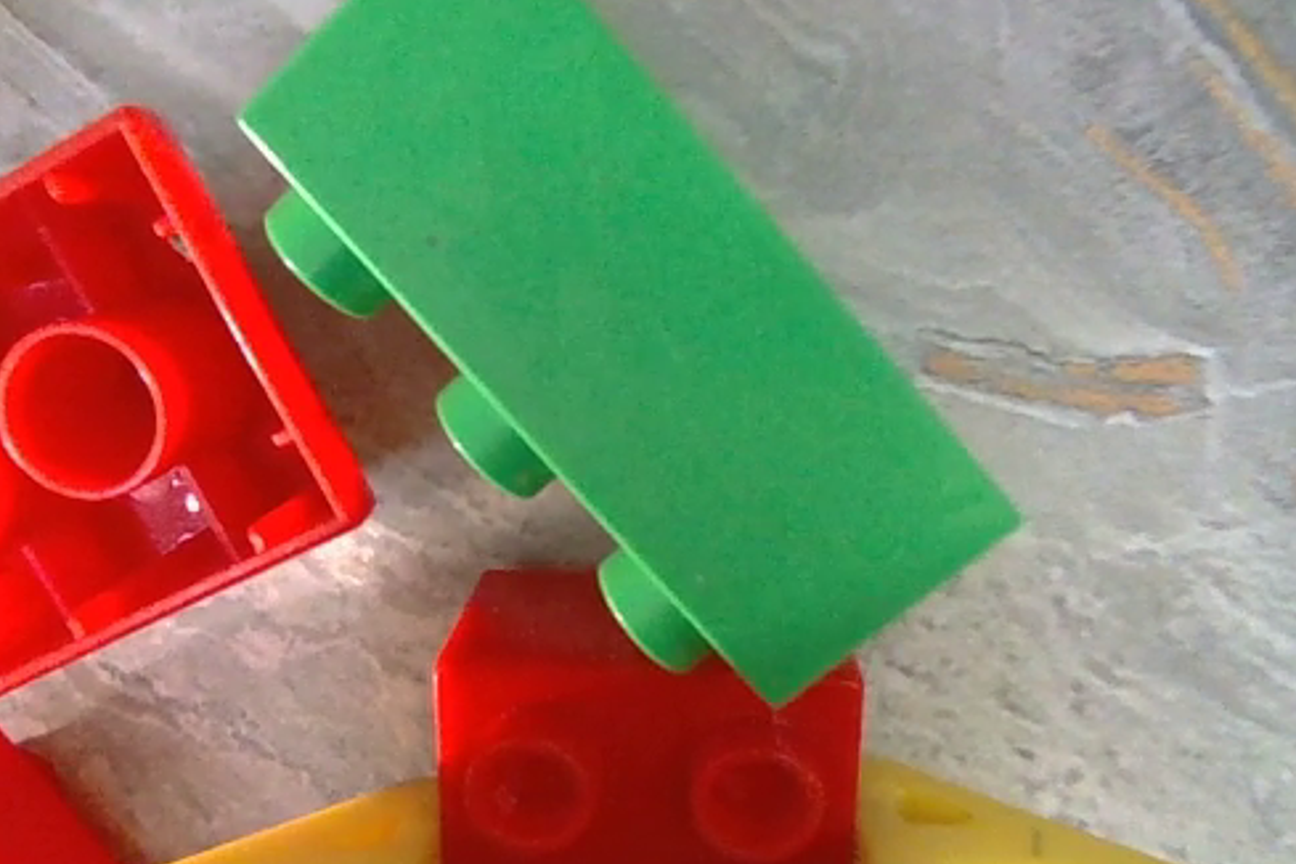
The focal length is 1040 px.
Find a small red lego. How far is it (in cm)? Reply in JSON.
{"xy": [648, 812], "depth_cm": 7.6}
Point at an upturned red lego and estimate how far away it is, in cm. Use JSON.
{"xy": [46, 417], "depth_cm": 7.4}
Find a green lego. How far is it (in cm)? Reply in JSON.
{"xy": [616, 417], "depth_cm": 6.1}
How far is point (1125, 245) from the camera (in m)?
0.086
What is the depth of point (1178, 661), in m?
0.094
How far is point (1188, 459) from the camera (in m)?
0.090
